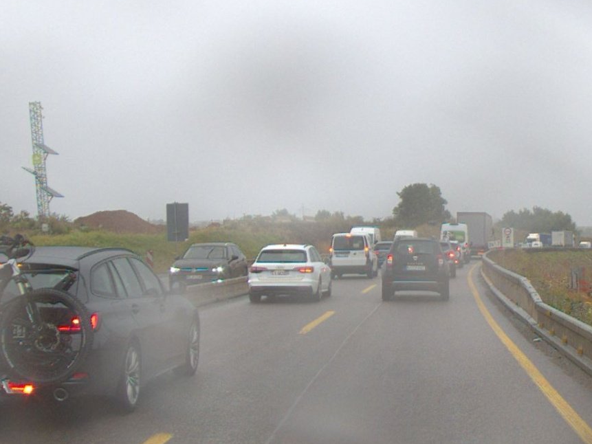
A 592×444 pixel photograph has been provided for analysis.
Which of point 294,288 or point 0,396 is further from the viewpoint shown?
point 294,288

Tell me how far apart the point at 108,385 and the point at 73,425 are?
1.26ft

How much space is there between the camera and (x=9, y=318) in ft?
27.4

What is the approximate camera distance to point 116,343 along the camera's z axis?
29.3 ft

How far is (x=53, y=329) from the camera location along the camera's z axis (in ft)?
27.8

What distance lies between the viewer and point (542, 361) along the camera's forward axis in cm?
1508

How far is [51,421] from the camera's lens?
842 centimetres

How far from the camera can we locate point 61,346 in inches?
332

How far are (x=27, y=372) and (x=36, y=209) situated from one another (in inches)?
45.3

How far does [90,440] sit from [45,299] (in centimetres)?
114

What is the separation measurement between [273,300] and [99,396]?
18.7m

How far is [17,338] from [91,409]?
81 centimetres

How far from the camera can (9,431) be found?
27.5 feet

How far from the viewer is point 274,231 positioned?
27.3 m

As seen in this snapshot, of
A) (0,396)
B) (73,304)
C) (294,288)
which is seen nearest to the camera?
(0,396)

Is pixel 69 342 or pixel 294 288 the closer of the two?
pixel 69 342

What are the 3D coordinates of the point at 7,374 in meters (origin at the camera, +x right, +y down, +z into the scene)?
(-2.06, 1.05, 8.29)

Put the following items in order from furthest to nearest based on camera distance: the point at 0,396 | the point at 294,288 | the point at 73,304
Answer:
the point at 294,288
the point at 73,304
the point at 0,396

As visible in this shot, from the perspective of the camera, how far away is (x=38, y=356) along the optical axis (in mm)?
8715

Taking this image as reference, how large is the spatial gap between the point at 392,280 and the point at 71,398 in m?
20.4

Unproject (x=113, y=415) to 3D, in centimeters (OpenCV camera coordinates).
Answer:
(-136, 140, 858)

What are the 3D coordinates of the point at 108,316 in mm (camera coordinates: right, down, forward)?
(-1434, 701, 8800)

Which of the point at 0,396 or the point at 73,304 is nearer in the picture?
the point at 0,396
